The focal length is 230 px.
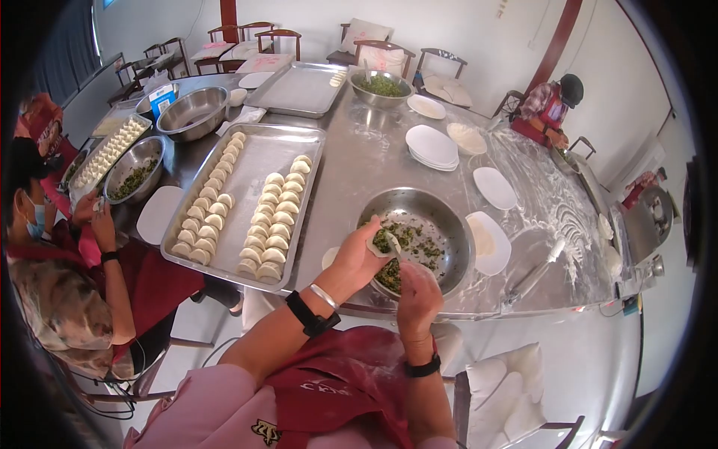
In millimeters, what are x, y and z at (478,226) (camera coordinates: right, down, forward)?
(361, 32, 590)

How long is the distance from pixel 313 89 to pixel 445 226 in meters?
0.803

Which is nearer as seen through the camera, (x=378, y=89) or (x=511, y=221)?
(x=511, y=221)

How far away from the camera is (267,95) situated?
832mm

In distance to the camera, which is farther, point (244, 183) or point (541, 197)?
point (541, 197)

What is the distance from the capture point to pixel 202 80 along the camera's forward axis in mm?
906

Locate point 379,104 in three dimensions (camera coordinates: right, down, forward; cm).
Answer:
(11.2, -46.2, 88.0)

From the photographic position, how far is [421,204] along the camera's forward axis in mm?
562

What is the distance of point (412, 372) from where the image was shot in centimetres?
29.7

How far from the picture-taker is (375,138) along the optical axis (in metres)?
0.762

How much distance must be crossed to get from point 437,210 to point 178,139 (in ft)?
3.023

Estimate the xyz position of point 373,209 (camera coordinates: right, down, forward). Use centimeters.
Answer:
(4.8, -1.4, 53.8)

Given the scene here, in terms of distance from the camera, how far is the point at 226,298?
0.855 m

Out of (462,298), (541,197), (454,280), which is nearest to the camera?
(454,280)

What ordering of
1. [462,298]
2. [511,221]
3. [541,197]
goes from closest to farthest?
[462,298] → [511,221] → [541,197]

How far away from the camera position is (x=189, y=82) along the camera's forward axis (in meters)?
0.840

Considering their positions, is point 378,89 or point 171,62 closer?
point 378,89

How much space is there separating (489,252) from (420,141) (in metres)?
0.414

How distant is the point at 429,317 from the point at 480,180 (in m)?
0.597

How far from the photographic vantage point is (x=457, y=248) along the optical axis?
0.512m

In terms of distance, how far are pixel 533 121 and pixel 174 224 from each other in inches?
75.46

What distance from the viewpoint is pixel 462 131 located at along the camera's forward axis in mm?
816

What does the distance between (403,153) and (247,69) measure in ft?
4.515
